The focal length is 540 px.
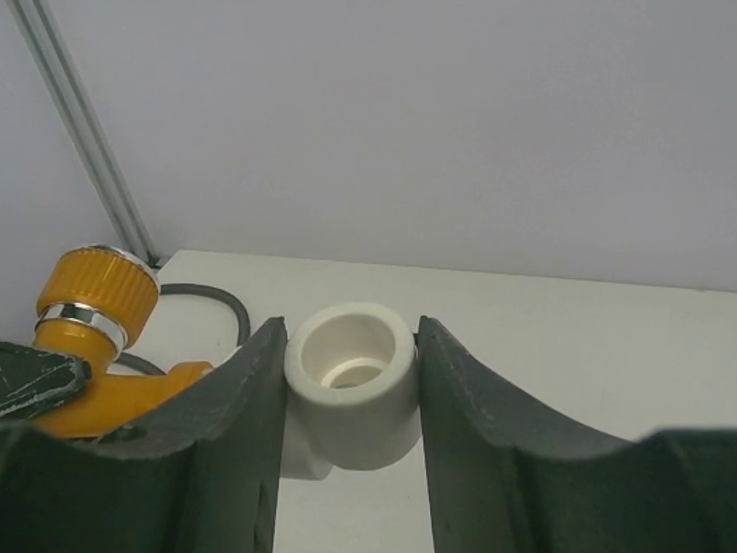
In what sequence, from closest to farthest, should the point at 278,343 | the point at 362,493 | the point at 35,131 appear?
the point at 278,343, the point at 362,493, the point at 35,131

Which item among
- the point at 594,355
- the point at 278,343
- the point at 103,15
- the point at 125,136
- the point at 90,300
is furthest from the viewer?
the point at 125,136

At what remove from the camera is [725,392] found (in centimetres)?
50.0

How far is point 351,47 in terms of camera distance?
1.780ft

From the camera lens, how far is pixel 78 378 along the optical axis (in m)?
0.158

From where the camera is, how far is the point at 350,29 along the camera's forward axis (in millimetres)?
531

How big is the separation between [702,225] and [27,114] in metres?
0.762

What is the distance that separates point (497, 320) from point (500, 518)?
0.563 metres

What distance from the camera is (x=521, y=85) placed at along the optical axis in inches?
20.53

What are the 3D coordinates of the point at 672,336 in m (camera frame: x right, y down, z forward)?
(0.312, 0.062, 0.558)

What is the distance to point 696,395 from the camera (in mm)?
501

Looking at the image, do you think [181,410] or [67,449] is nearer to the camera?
[67,449]

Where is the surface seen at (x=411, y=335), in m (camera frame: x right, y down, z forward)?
(0.011, 0.015, 0.136)

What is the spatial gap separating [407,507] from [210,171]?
47.0 cm

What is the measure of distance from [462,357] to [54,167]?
2.313 ft

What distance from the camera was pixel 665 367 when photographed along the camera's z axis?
0.530 m

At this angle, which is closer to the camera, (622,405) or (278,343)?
(278,343)

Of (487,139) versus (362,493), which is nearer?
(362,493)

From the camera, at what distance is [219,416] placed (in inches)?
3.28

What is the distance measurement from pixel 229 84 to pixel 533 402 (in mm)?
596

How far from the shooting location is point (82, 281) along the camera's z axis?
18.1 centimetres

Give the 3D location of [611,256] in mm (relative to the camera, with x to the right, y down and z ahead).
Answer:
(273, -23, 612)

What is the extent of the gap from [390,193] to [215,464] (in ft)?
1.922
